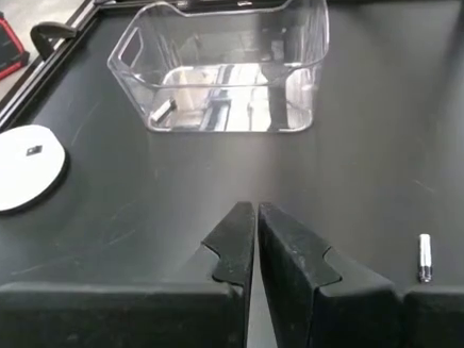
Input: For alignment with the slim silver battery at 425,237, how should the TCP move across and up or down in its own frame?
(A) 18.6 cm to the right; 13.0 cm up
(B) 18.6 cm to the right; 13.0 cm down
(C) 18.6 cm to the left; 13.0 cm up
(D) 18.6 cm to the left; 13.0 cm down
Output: (B) 18.6 cm to the right; 13.0 cm down
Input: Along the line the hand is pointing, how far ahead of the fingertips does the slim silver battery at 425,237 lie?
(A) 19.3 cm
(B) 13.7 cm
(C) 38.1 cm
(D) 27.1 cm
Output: (A) 19.3 cm
